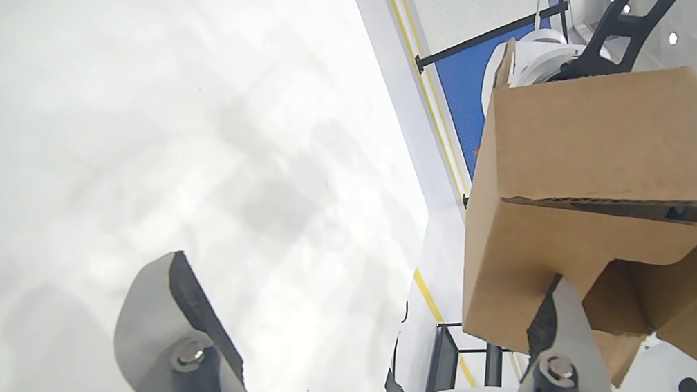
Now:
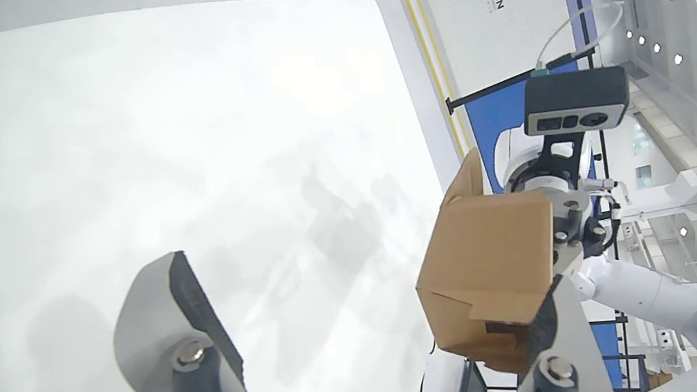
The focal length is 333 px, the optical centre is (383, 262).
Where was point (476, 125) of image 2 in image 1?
[447, 85]
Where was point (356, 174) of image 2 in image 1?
[311, 138]
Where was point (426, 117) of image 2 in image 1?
[392, 76]
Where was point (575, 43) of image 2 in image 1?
[548, 0]
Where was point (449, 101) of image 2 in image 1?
[418, 59]
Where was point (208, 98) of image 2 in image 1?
[103, 40]
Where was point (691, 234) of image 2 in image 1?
hidden
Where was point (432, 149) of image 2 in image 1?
[401, 111]
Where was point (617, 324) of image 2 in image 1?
hidden
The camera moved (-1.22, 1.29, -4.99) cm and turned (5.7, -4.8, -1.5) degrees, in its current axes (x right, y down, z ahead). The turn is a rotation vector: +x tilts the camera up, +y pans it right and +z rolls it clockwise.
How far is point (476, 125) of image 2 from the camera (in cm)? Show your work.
Match in image 1: (447, 85)
Lens distortion: small
Without the rotation = (447, 85) rotated by (-5.7, 4.8, 1.5) degrees = (477, 125)
Parallax in x = 477 - 476 = 1 px, too small to triangulate
Depth by eye ≈ 309.8 cm
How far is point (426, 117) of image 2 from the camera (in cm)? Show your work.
Match in image 1: (392, 76)
Lens distortion: small
Without the rotation = (392, 76) rotated by (-5.7, 4.8, 1.5) degrees = (423, 117)
Parallax in x = 423 - 426 = -3 px, too small to triangulate
Depth by eye ≈ 255.7 cm
